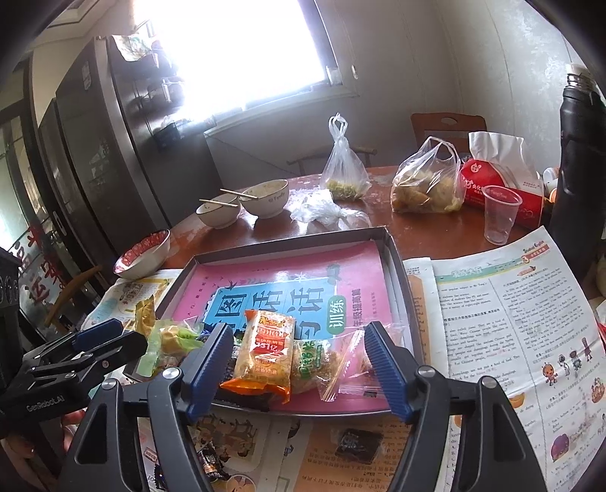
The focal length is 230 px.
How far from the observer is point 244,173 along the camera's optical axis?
4.337 ft

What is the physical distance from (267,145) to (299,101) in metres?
0.319

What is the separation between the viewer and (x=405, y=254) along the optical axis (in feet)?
0.977

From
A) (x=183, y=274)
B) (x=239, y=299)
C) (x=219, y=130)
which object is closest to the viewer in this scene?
(x=239, y=299)

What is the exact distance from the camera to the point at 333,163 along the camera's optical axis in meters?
0.461

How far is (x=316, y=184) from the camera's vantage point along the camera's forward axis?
2.041ft

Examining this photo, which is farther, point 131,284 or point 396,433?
point 131,284

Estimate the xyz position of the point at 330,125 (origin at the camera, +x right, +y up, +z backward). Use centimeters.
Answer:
(6.1, 29.2, -42.0)

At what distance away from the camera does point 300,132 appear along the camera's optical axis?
1141 mm

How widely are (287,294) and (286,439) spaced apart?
166mm

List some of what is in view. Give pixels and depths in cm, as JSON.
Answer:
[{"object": "orange packet", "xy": [265, 356], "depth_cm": 16.0}]

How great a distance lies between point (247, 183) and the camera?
135.8cm

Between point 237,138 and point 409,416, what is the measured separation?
1443 millimetres

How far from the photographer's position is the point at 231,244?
1.486 feet

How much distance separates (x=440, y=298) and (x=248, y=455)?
249 mm

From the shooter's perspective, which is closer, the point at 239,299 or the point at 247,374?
the point at 247,374

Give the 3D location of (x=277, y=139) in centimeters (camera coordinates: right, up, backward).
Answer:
(-13.0, 70.9, -118.1)

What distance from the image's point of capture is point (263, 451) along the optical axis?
5.74 inches
